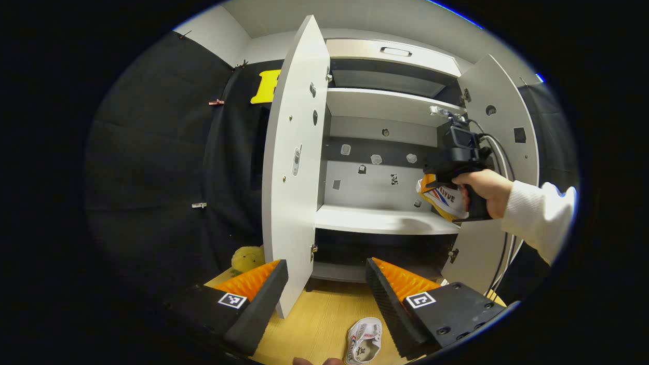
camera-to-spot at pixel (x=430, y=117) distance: 50.7 centimeters
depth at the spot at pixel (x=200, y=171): 76.9 centimeters
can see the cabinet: true
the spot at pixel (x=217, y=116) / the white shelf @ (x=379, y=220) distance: 108.2 centimeters
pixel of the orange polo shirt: orange polo shirt not found
